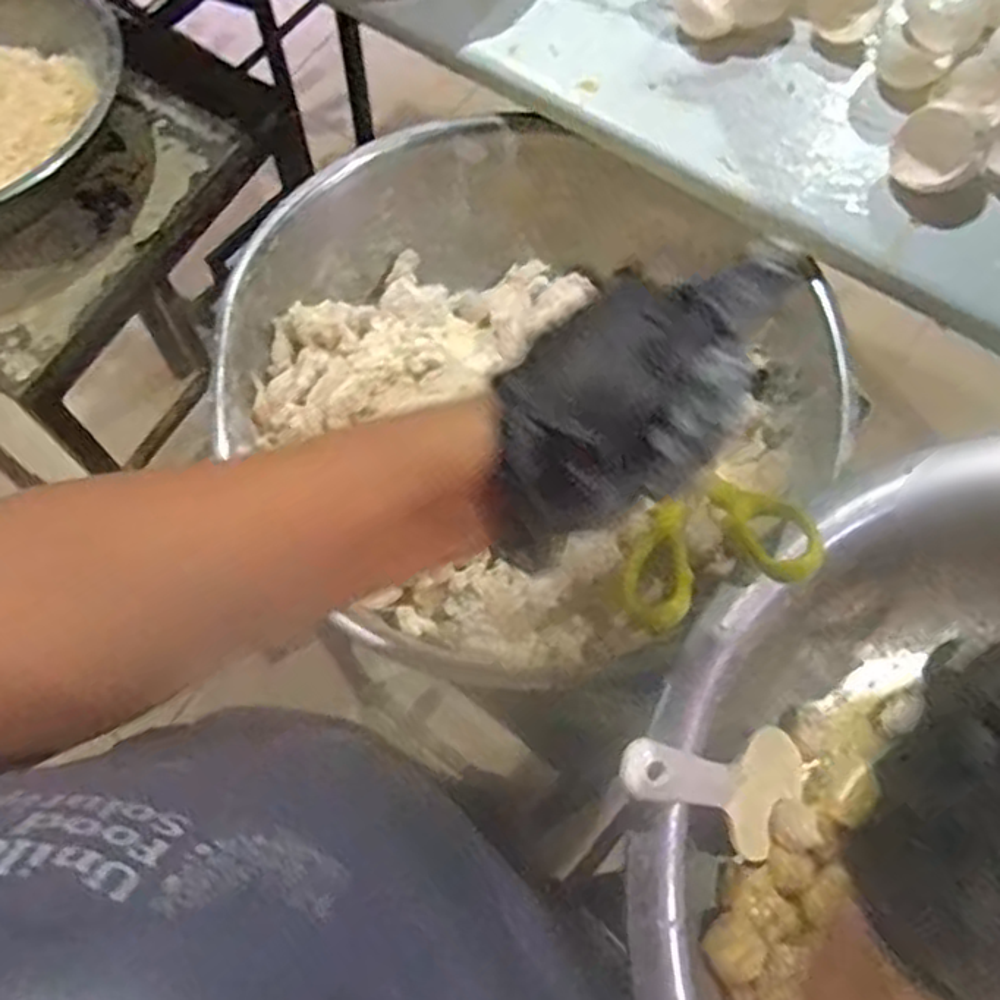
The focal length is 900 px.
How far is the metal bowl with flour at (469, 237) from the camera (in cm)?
48.7
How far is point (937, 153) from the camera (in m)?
0.42
